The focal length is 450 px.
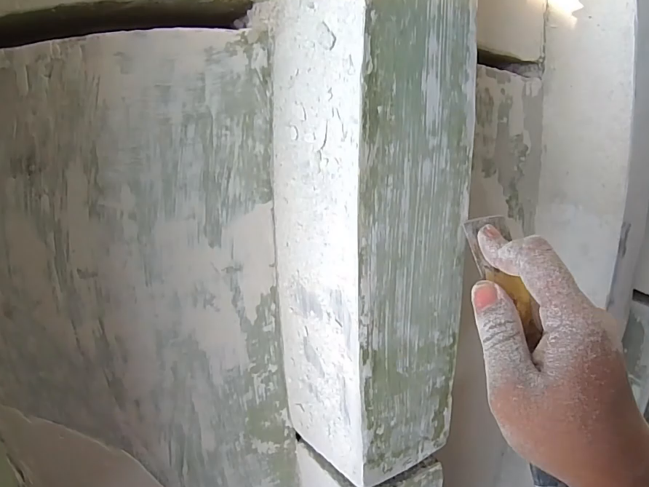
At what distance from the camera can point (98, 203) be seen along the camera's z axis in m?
0.213

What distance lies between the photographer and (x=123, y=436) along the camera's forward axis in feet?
0.789

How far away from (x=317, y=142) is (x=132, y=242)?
111 mm

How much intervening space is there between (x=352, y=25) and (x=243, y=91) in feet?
0.274

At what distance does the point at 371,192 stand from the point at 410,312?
2.75 inches

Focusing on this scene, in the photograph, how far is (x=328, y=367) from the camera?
0.243 m

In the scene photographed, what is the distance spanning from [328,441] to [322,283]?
0.107 metres

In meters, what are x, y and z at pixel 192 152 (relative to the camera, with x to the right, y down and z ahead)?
(-0.074, -0.051, 0.236)

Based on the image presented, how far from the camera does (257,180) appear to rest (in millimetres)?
259

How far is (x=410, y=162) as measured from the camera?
20.6cm

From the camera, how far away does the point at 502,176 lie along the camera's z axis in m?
0.377

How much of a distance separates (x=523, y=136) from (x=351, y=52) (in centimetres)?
26.1

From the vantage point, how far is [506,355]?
194mm

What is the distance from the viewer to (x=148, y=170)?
22.5cm

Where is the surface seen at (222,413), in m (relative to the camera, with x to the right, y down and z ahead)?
(-0.071, 0.109, 0.275)

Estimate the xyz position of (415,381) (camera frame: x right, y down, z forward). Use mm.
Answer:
(51, 78, 242)

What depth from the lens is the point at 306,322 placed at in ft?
0.844
